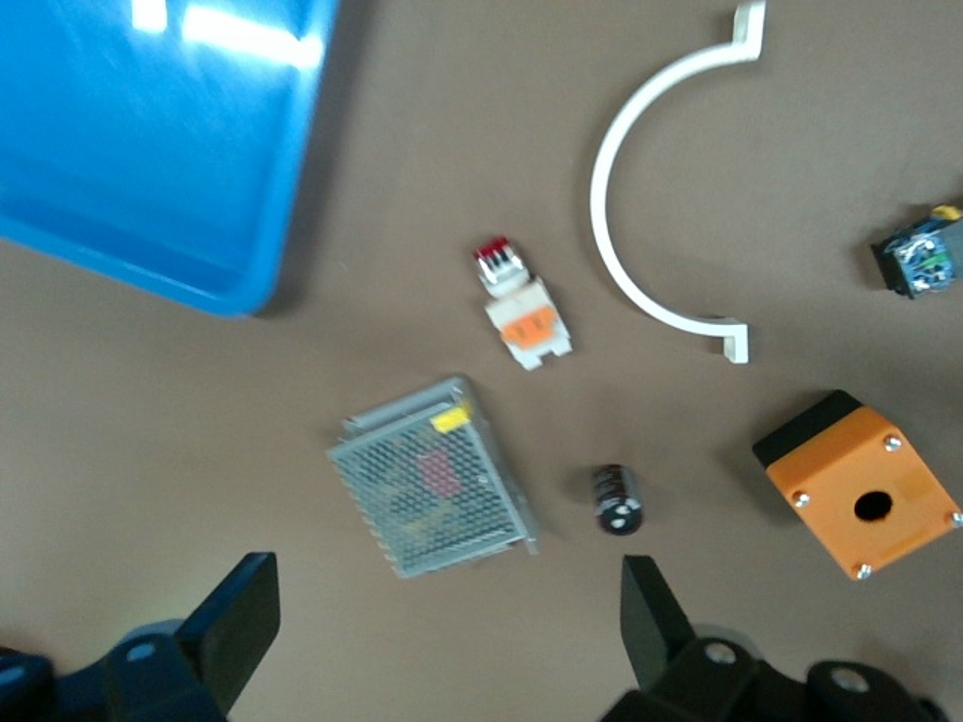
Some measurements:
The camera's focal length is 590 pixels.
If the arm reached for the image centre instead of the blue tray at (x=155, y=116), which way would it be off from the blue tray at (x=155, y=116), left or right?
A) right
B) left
A

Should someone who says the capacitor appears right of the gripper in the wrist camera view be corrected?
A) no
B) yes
A

